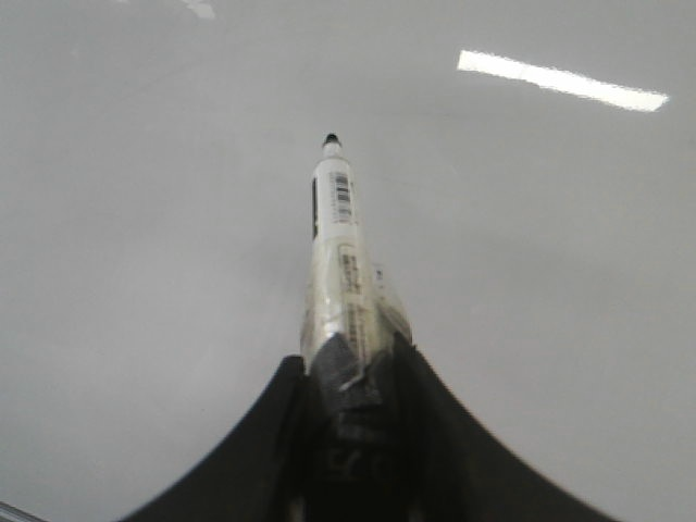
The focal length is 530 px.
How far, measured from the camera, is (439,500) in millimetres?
64

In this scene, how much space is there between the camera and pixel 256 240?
11.37 inches

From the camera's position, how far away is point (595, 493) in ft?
0.90

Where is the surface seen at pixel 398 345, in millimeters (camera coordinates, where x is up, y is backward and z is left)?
(-21, -117, -12)

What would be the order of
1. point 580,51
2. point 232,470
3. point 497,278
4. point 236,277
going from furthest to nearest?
point 236,277
point 497,278
point 580,51
point 232,470

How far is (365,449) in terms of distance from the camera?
3.40 inches

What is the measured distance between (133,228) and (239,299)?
0.07 metres

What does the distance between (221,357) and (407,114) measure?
0.569ft

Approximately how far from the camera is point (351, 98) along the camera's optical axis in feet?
0.85

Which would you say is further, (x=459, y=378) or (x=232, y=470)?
(x=459, y=378)

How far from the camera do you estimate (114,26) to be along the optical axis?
281 mm

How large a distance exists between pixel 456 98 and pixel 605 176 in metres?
0.07

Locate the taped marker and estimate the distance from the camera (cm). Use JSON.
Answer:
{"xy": [339, 256], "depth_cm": 12.2}

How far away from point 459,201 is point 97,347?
24.0 cm

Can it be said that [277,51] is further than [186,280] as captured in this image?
No

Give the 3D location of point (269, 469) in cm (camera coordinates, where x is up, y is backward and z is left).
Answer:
(-3.0, -7.2, 1.0)

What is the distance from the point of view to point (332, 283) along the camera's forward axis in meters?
0.12

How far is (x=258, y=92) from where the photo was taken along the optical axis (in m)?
0.27
